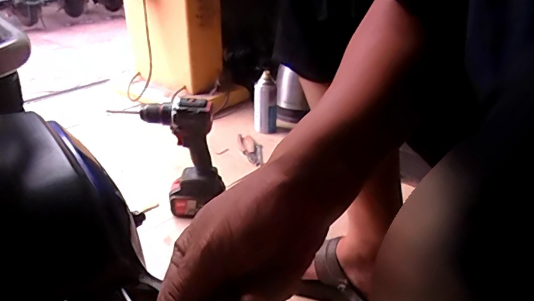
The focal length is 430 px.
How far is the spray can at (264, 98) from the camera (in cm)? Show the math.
Edge pixels: (265, 70), (264, 134)
Actual size ≈ 18.0 cm
Size in the image = sqrt((265 - 264)^2 + (134 - 70)^2) = 64 px
Depth = focal length * actual size / size in the image = 430 * 18.0 / 64 = 120.9 cm
